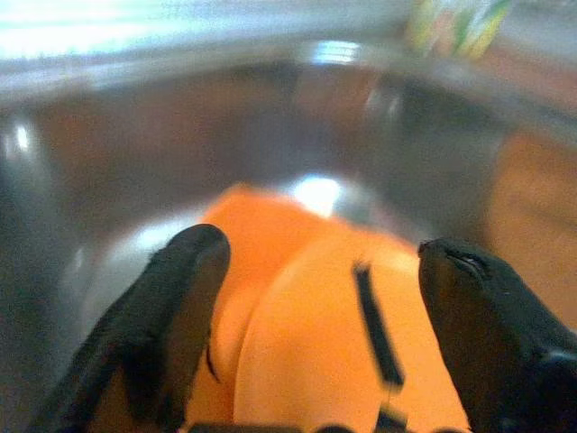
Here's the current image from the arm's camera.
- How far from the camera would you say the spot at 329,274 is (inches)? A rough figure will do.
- 11in
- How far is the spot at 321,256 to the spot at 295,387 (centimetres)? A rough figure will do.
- 11cm
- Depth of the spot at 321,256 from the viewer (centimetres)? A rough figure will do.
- 30cm
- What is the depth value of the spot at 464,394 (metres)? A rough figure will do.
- 0.08m
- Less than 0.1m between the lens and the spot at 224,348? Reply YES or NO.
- NO
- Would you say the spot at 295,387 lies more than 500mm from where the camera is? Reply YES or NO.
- NO
